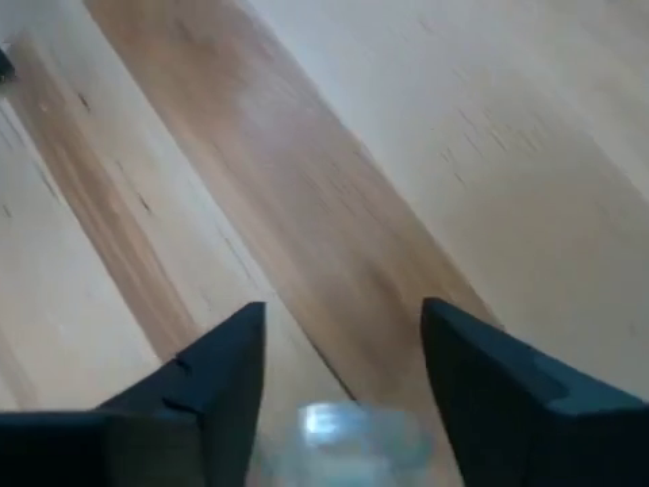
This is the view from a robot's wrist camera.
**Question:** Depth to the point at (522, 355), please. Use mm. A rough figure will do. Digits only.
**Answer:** 76

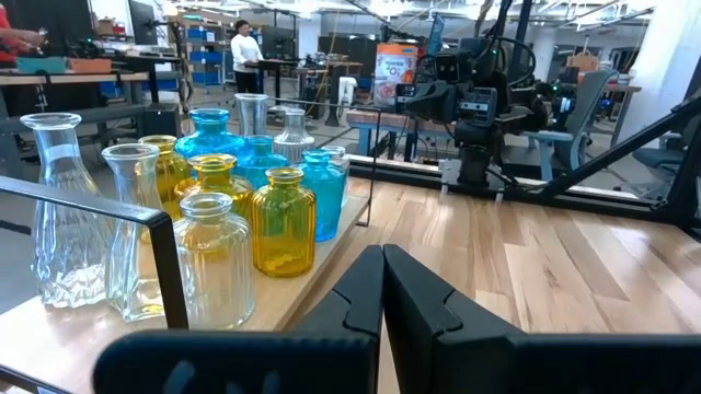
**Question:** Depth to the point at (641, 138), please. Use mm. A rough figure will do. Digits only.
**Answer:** 615

